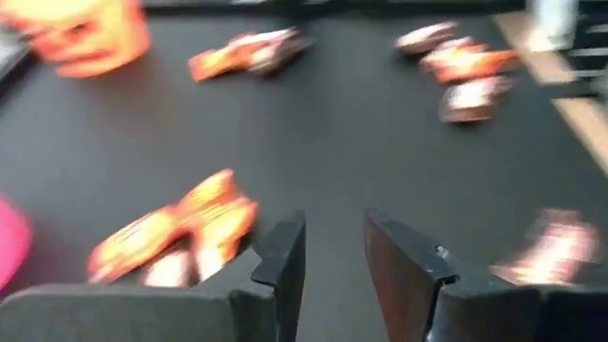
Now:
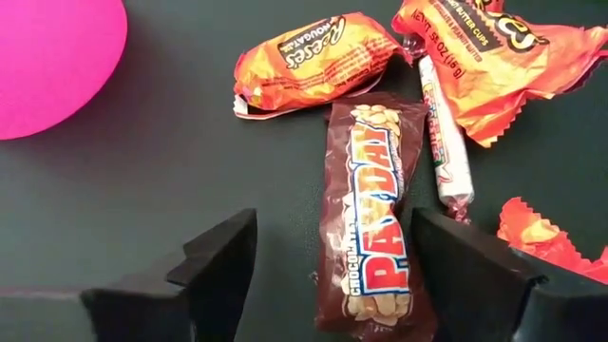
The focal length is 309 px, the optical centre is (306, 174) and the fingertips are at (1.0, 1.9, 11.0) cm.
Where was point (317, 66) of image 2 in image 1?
[139, 245]
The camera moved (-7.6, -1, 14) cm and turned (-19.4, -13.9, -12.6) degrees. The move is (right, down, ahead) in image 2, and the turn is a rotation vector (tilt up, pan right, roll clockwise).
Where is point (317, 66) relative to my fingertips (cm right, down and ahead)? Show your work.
Match in image 1: (139, 245)
Lens distortion: small
With the camera's turn undone = (139, 245) rotated by (19.4, 13.9, 12.6) degrees = (227, 111)
Parallax in x = 227 - 317 = -90 px
Pixels from centre = 227 - 306 = -79 px
Depth = (focal length * move right - pixels from centre * move ahead) / parallax = (309 * (-7.6) - (-79) * 14) / (-90) = (-2348.4 - (-1106)) / (-90) = -1242.4 / (-90) = 13.8 cm
Right of the camera = (x - centre x) * depth / focal length = (317 - 306) * 13.8 / 309 = 0.5 cm
Down from the camera = (y - centre y) * depth / focal length = (66 - 174) * 13.8 / 309 = -4.8 cm
Offset = (right, down, depth) - fingertips = (0.5, -4.8, 13.8) - (1.0, 1.9, 11.0) = (-0.5, -6.7, 2.8) cm
If I closed now, would that point be between the fingertips? no
